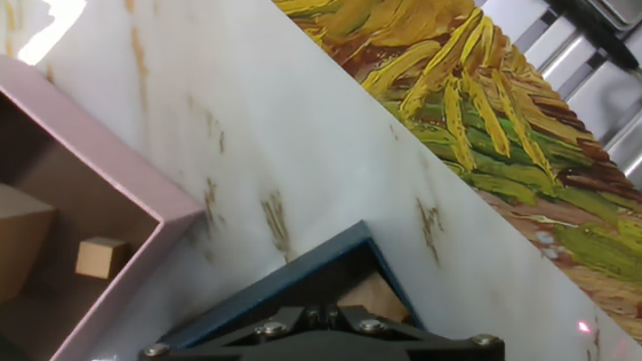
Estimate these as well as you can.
As for point [43, 33] and the navy box near [305, 270], the farther away is point [43, 33].
The distance separating the navy box near [305, 270] and the pink box near [110, 170] is roughly one hundred eleven millimetres.
The camera's distance to the pink box near [110, 170] comes out to two hundred sixty-four millimetres.
Point [443, 101] lies at roughly three hundred twenty-one millimetres from the camera.
In camera coordinates, the small cube near [104, 258] has a depth of three hundred seven millimetres.
Between the small cube near [104, 258] and point [197, 58], the distance is one hundred thirty-three millimetres.
Measured from the camera, point [261, 192] is three hundred twenty-seven millimetres away.
